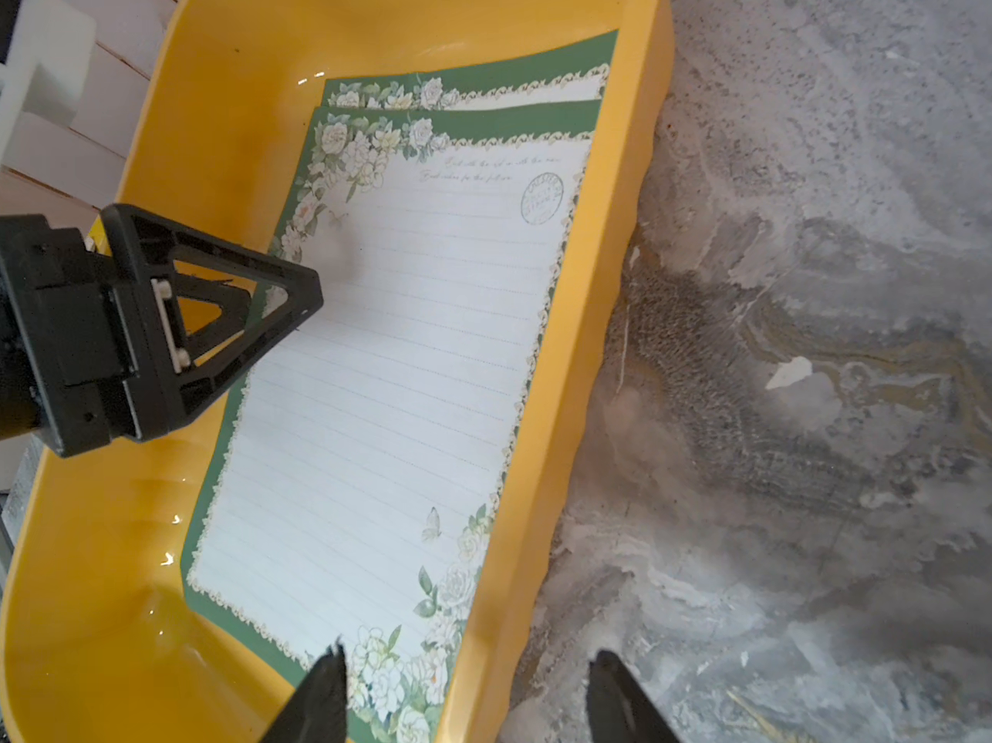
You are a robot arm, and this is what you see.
Looking through the camera, the paper @ [337, 542] is about 0.226 m away.
Measured sideways from the fingers, the position of the paper @ [337, 542] is 0.060 m to the left.
